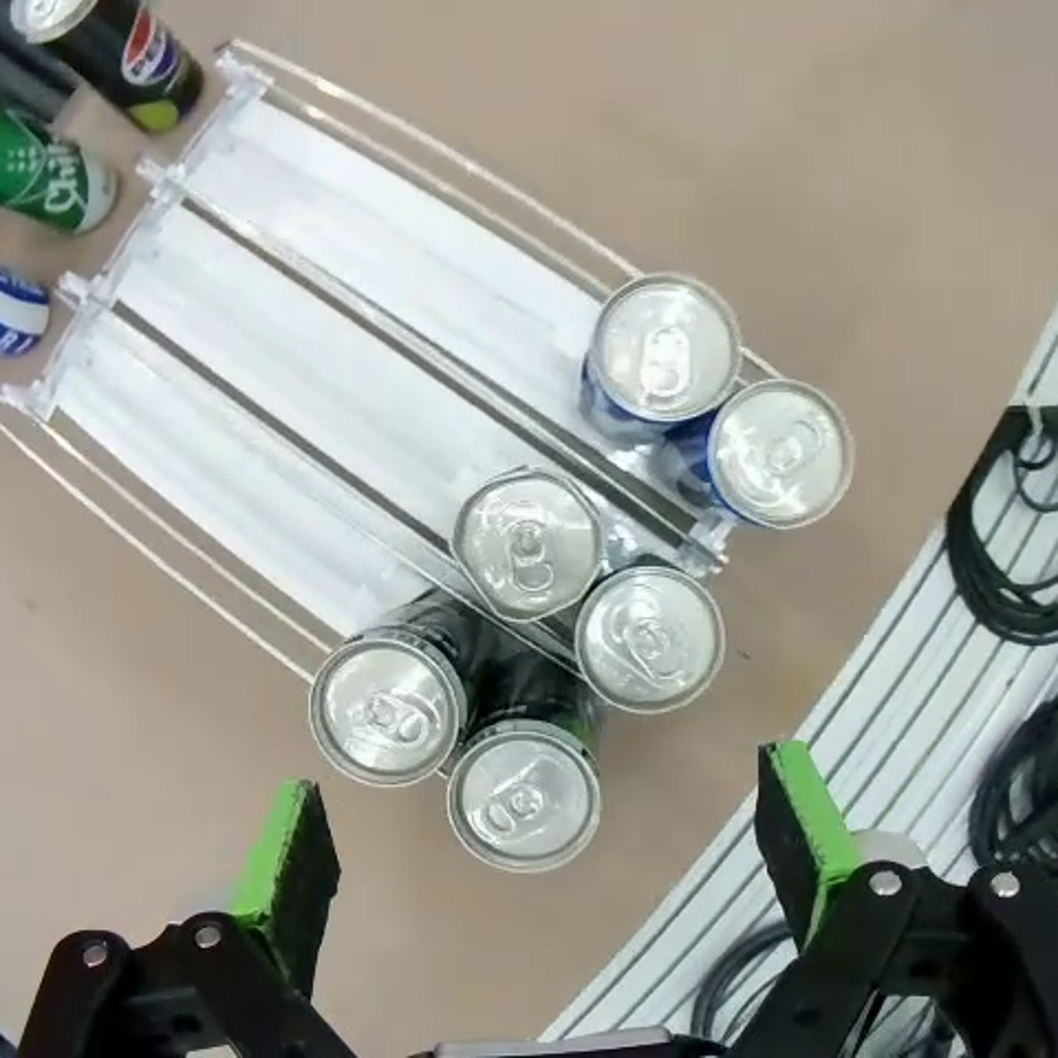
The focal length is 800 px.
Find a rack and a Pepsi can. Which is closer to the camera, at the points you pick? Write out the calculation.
Rack: pixel (331, 331), depth ≈ 39.7 cm
Pepsi can: pixel (664, 347), depth ≈ 26.5 cm
Compare the depths: 26.5 < 39.7
Answer: Pepsi can
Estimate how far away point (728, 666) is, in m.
0.413
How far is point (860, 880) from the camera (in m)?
0.096
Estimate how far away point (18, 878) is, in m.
0.425
